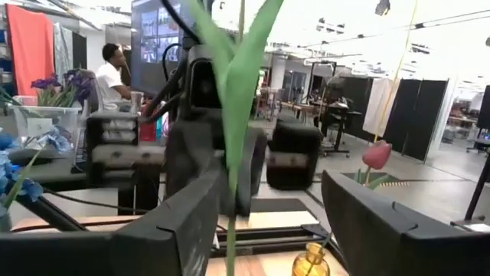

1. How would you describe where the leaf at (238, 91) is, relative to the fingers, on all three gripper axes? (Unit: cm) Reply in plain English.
1.6 cm to the left, 3.4 cm up and 3.5 cm forward in the hand's frame.
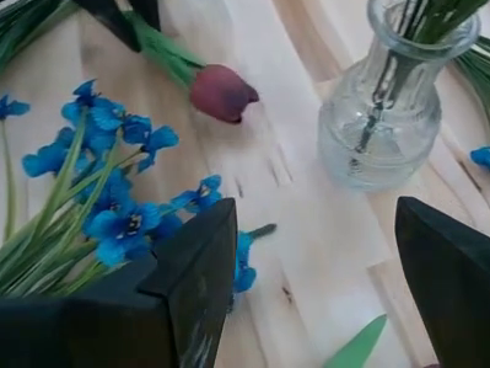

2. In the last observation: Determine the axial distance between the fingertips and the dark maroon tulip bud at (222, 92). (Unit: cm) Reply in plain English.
Roughly 17.5 cm.
